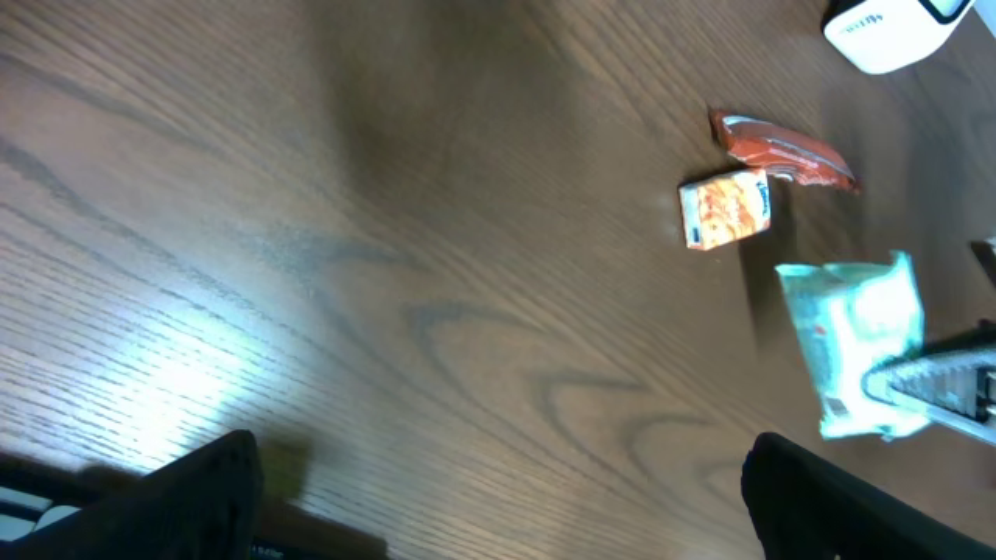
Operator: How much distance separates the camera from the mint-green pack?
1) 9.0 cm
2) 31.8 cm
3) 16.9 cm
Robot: 2
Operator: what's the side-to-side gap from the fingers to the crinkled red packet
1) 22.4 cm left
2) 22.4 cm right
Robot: 2
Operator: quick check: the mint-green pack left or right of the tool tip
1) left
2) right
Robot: 2
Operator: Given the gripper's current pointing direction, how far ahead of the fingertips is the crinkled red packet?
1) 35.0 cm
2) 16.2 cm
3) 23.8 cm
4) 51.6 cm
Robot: 1
